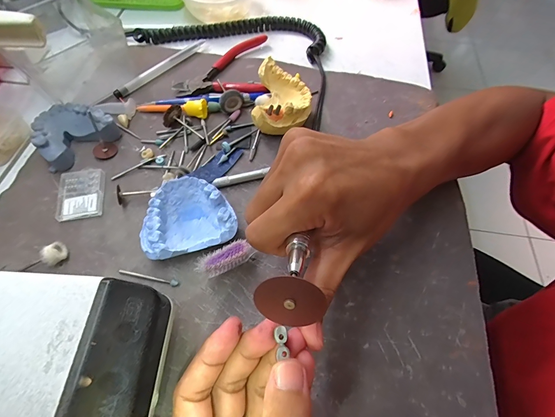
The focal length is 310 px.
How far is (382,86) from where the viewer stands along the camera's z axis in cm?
34.6

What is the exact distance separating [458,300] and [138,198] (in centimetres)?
26.8

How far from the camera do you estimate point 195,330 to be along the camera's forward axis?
0.215 meters

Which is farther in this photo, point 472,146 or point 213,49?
point 213,49

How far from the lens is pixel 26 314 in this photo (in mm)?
153

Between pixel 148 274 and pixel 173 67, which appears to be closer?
pixel 148 274

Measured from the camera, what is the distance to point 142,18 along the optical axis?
0.411 m

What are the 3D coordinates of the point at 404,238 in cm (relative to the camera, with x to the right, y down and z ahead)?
(10.4, 2.4, 25.2)

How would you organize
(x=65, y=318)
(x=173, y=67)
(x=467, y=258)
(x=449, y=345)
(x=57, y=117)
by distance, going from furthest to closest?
(x=173, y=67), (x=57, y=117), (x=467, y=258), (x=449, y=345), (x=65, y=318)

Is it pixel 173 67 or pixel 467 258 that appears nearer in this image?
pixel 467 258

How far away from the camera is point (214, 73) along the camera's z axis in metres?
0.350

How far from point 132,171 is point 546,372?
39.1 centimetres

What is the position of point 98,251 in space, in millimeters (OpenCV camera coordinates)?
(-140, 34, 242)

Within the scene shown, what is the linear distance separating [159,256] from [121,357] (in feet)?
0.258

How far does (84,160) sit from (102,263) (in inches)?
4.16

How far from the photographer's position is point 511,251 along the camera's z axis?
1.158 m

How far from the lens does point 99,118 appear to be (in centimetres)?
28.0

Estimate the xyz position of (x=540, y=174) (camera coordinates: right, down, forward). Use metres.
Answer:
(0.255, -0.033, 0.298)

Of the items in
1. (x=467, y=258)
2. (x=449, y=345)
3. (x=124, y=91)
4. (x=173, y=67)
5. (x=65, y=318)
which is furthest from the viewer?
(x=173, y=67)

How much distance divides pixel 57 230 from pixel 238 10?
32.1 centimetres

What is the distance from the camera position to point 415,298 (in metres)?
0.230

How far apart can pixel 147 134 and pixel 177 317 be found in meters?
0.181

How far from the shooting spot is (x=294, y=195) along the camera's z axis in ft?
0.514
